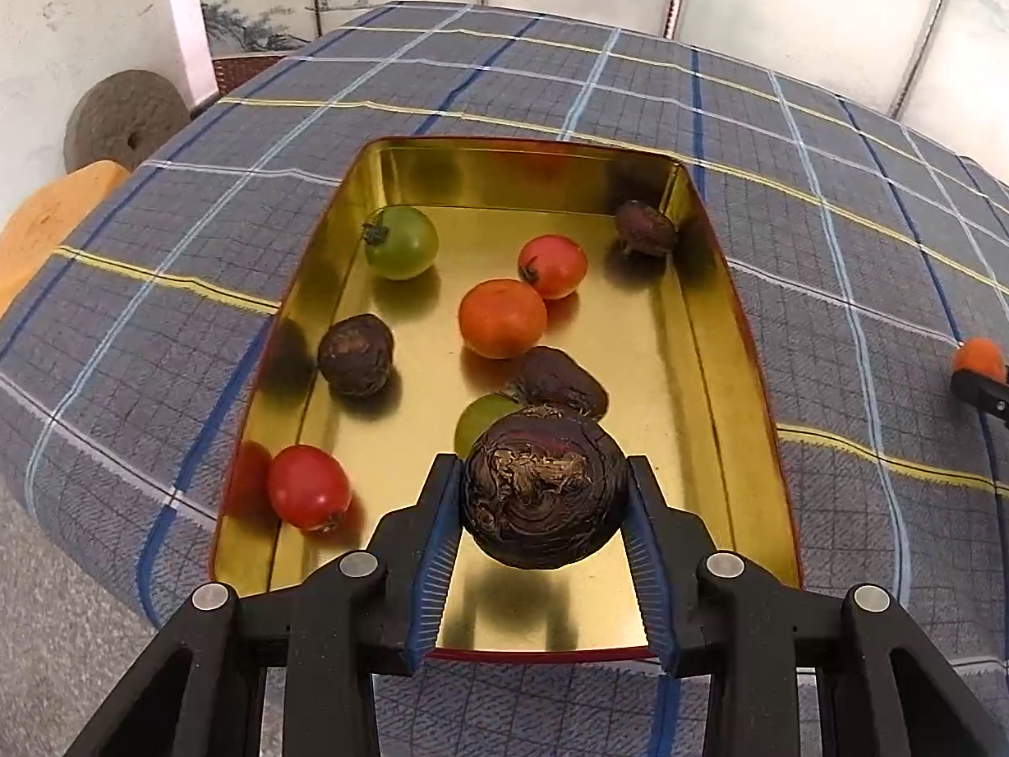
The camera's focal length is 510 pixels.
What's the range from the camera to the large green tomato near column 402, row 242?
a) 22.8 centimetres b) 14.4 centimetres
a
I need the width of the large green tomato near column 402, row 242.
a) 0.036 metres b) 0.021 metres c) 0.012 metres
a
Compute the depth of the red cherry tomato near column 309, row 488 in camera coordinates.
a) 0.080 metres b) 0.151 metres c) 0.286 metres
b
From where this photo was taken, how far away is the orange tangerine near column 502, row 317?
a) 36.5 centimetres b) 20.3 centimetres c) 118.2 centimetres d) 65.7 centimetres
b
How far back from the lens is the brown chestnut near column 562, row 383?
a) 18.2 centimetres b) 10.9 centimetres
a
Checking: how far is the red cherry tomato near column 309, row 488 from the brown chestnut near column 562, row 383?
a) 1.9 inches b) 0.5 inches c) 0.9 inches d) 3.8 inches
d
